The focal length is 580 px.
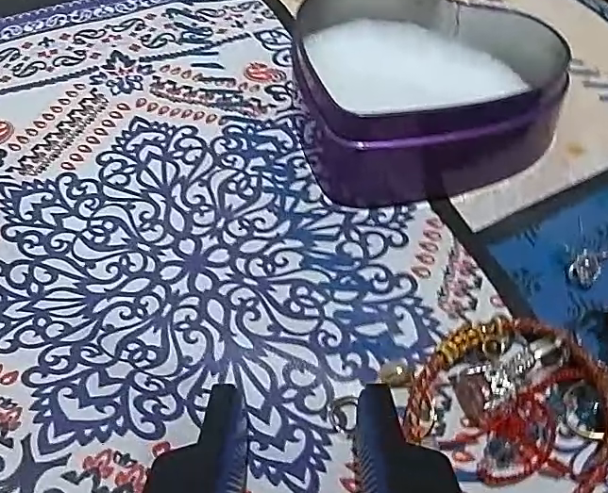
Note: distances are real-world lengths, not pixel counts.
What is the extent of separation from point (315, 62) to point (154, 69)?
0.236ft

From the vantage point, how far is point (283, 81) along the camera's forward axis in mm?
223

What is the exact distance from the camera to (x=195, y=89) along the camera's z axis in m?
0.219

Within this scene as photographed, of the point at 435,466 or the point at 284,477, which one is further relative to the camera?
the point at 284,477

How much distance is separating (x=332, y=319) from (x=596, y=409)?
7.6 cm

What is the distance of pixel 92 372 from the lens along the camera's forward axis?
12.9 cm

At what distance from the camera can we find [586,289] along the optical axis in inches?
6.37

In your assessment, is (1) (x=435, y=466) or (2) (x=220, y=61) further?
(2) (x=220, y=61)

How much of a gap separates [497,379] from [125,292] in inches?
4.04

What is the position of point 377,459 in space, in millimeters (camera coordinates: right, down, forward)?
(12, 36, 93)

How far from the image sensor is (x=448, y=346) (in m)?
0.148

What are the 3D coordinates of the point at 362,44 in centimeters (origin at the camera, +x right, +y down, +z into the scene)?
(2.1, -7.4, 20.3)

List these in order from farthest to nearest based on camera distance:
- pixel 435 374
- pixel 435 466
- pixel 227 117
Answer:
pixel 227 117, pixel 435 374, pixel 435 466

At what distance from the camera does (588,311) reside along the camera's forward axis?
157mm

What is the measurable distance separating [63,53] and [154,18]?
0.044 meters

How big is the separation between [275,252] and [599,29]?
218mm

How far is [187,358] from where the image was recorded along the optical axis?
144 millimetres

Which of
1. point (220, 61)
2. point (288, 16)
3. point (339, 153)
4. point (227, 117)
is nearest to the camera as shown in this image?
point (339, 153)

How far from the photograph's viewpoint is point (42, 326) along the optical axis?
13.9 cm

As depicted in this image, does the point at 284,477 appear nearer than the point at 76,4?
Yes

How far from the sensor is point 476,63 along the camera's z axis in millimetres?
199

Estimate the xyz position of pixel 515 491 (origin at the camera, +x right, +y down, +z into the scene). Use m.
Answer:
(0.050, 0.058, 0.122)

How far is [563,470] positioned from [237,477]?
8.1 cm
